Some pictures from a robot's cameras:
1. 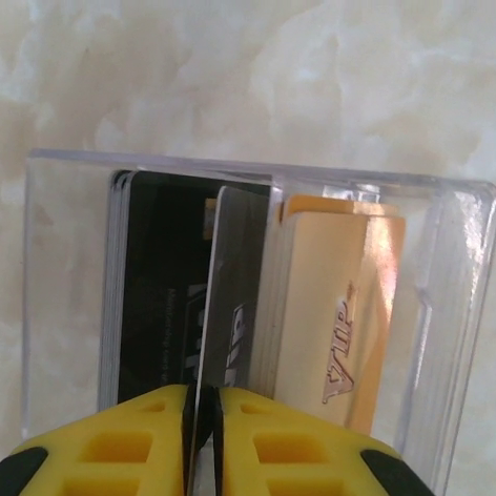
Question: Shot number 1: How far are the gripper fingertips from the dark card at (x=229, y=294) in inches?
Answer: 1.1 inches

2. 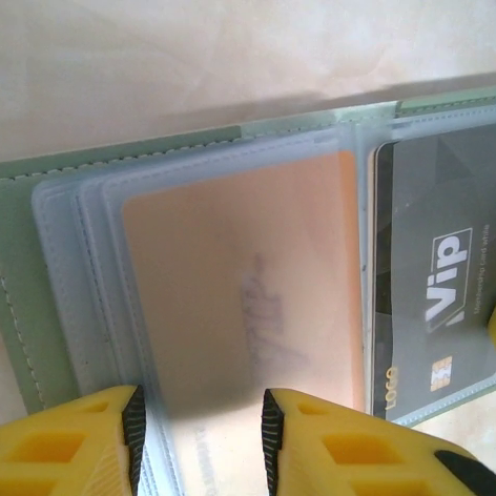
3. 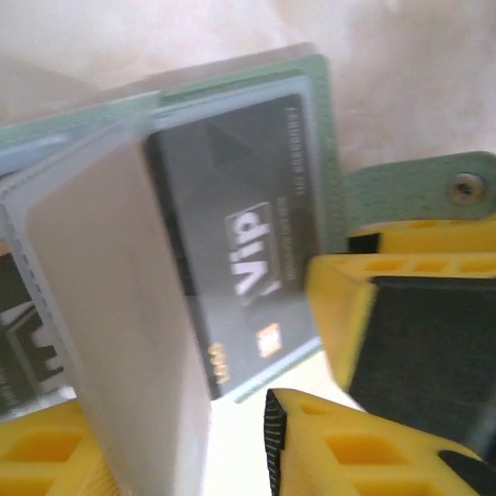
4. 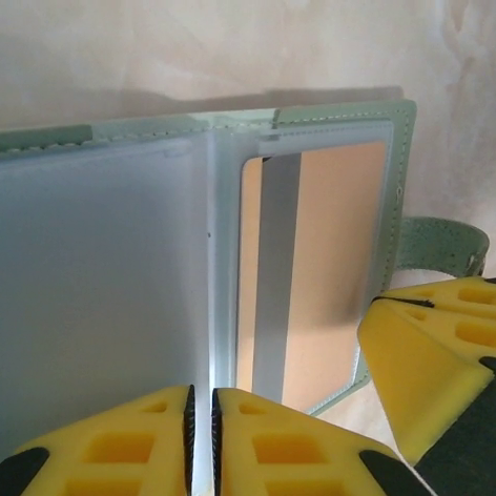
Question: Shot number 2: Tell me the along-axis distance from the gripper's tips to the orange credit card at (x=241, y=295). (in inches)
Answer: 0.6 inches

